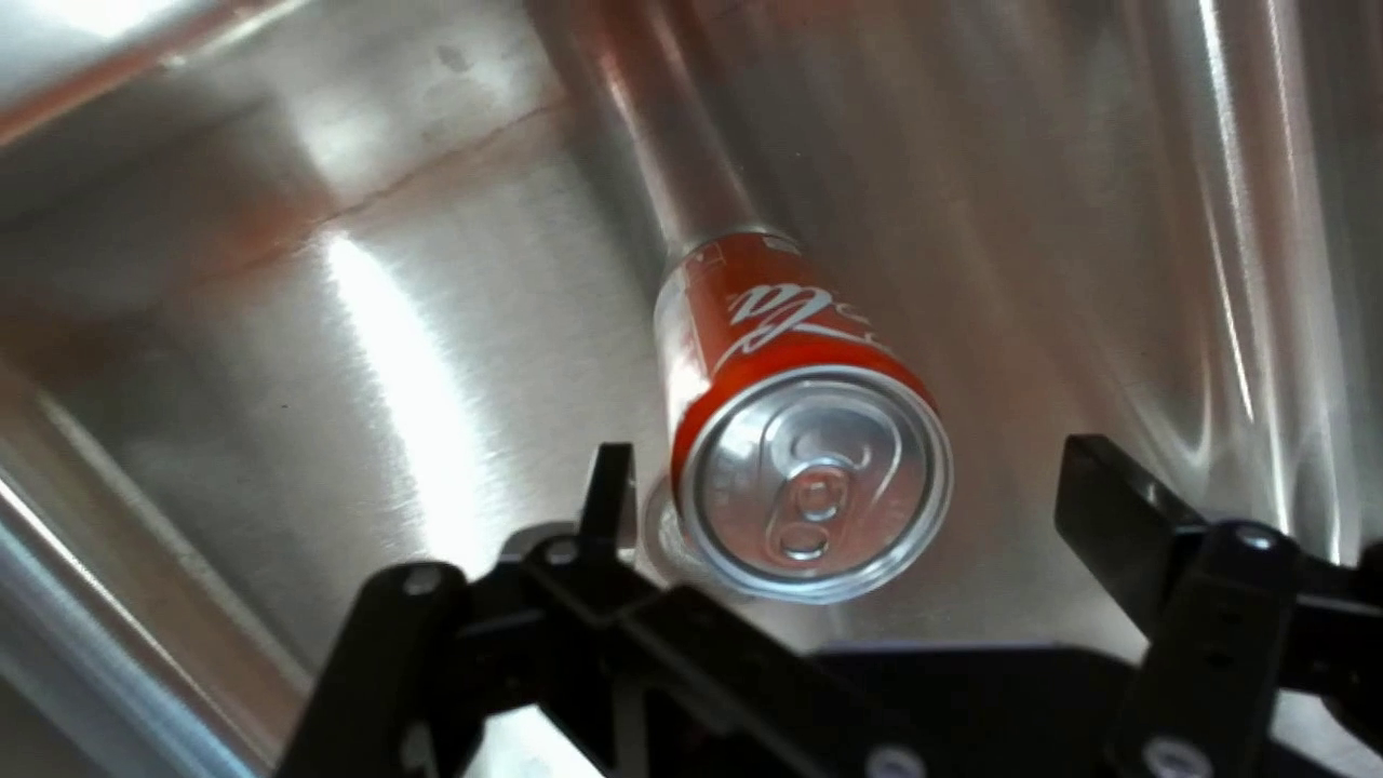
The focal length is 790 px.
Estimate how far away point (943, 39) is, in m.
0.212
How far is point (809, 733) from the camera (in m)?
0.074
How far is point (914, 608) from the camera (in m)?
0.290
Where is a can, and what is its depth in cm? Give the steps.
Position in the image: (808, 471)
Edges: (669, 428), (932, 402)
Size in the image = √((932 - 669)² + (428 - 402)²) = 264 px
Physical size ≈ 5.1 cm
Depth = focal length · physical size / size in the image = 790 · 5.1 / 264 = 15.3 cm
